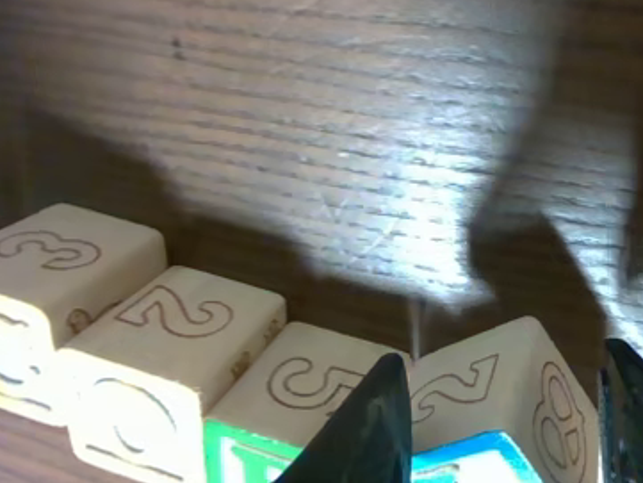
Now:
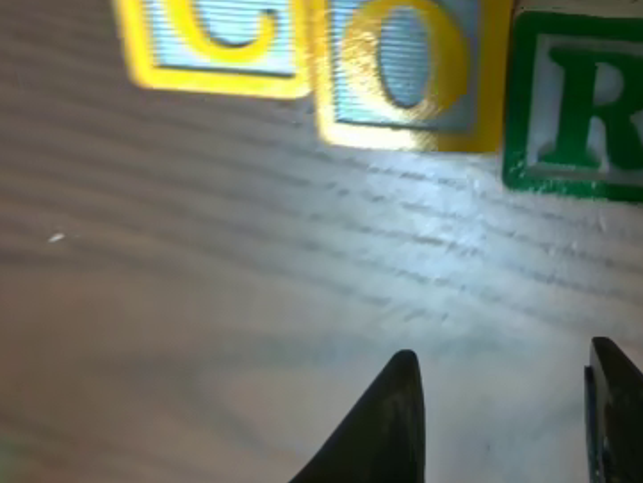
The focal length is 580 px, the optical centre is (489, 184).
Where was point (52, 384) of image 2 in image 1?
out of view
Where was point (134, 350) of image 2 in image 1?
out of view
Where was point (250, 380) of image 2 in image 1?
out of view
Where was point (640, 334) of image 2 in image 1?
out of view
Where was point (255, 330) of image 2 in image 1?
out of view
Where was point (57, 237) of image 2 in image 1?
out of view
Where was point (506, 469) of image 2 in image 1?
out of view
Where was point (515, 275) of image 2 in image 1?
out of view
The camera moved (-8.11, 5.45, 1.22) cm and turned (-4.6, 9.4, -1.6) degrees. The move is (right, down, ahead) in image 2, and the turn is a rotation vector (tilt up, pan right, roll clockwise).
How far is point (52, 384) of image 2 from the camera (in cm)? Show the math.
Same point in image 1: out of view, so can't triangulate
Estimated depth ~ 17.1 cm
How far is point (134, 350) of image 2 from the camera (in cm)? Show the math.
Same point in image 1: out of view, so can't triangulate
Estimated depth ~ 16.2 cm
